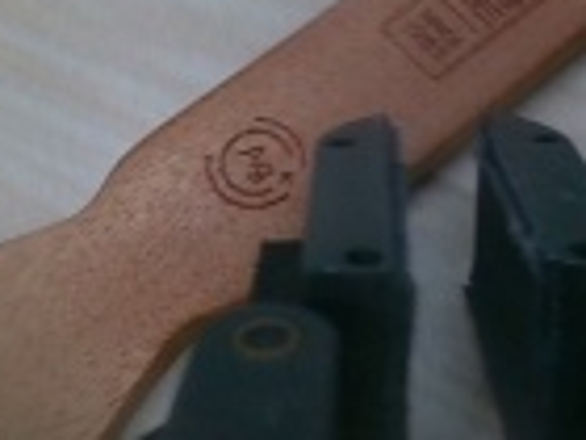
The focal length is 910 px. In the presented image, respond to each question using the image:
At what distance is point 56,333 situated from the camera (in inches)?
3.58

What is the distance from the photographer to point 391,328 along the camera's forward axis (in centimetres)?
7.2

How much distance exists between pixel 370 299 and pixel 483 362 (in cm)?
2.5

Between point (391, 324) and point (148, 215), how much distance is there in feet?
0.11

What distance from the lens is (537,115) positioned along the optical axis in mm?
119

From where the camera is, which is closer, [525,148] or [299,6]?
[525,148]

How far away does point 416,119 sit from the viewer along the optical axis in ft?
0.31

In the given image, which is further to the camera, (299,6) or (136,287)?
(299,6)

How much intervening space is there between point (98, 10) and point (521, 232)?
76 millimetres

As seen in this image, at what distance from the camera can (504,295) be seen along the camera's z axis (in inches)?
3.17

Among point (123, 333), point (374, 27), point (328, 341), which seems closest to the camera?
point (328, 341)

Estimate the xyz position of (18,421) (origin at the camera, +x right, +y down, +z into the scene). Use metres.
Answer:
(-0.025, 0.018, 0.088)

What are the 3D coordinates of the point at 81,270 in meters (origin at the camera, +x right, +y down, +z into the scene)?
(-0.021, 0.005, 0.093)

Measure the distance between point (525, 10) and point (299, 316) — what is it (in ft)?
0.22

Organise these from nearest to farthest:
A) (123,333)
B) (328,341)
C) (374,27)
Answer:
(328,341), (123,333), (374,27)

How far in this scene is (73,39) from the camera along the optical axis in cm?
12.6

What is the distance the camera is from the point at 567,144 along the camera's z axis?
88 mm

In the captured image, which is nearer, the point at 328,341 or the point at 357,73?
the point at 328,341

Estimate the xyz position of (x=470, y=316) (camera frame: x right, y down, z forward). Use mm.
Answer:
(18, 10, 91)

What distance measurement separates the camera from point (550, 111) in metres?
0.12

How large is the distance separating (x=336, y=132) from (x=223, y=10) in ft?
0.14

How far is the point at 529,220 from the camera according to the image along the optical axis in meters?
0.08
